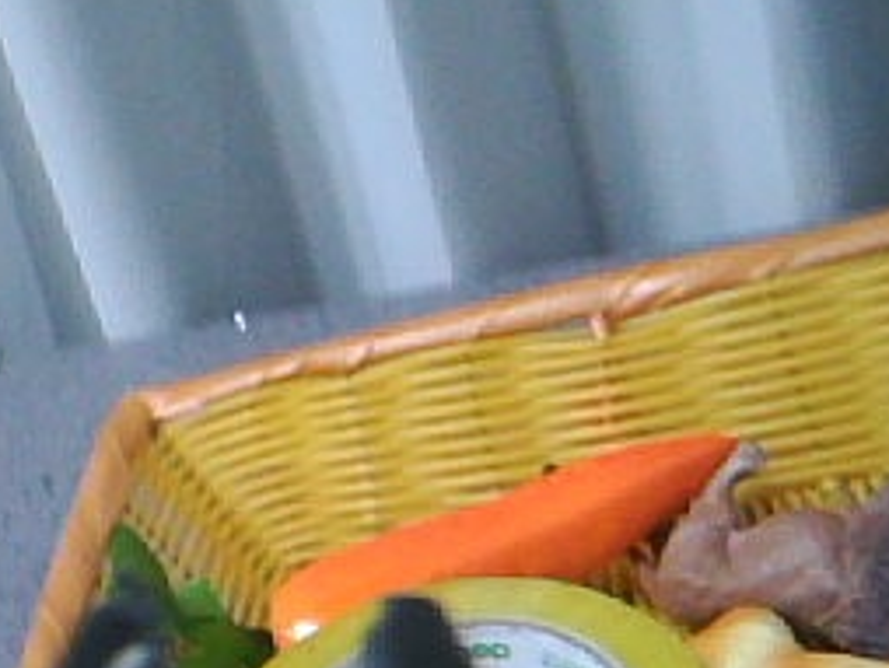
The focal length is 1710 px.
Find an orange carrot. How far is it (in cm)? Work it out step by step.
Pixel: (572, 519)
Edge pixels: (274, 633), (714, 471)
Size in the image = √((714 - 274)² + (633 - 471)²) = 469 px
Real size ≈ 12.8 cm
Distance from the camera = focal length × real size / size in the image = 1710 × 12.8 / 469 = 46.7 cm
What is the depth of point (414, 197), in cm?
68.6
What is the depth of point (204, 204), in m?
0.724
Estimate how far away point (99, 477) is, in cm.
49.7
